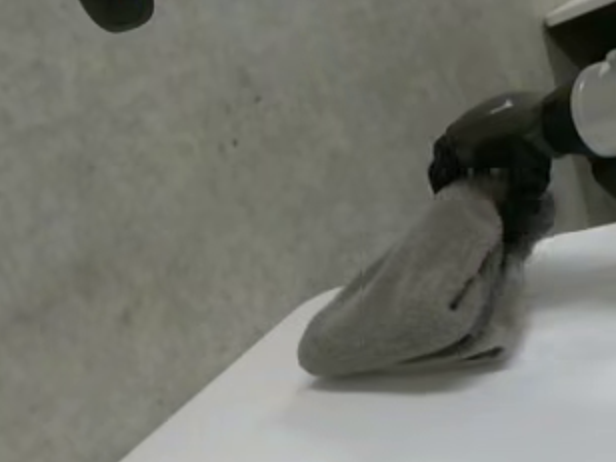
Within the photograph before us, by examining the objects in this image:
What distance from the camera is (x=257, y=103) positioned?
3.223ft

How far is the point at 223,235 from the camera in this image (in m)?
0.903

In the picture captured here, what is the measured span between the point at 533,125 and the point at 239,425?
0.358 metres

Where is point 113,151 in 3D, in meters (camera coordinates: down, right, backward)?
(-0.081, -0.192, -0.823)

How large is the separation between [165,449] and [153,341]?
12.0 cm

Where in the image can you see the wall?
(27, 221)

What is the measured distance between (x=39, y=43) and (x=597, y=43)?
147.3cm

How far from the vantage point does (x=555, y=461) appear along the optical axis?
421 mm

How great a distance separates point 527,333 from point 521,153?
13.8 centimetres

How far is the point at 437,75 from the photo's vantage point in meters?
1.295

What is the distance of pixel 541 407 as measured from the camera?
480 millimetres

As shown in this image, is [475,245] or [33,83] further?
[33,83]

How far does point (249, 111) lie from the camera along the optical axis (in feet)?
3.178

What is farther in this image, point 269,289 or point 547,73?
point 547,73

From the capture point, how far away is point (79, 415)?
0.743 m

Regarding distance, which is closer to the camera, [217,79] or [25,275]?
[25,275]

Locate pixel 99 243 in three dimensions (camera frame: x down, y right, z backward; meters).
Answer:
(0.011, -0.197, -0.792)

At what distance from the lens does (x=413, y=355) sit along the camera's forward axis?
0.580 meters
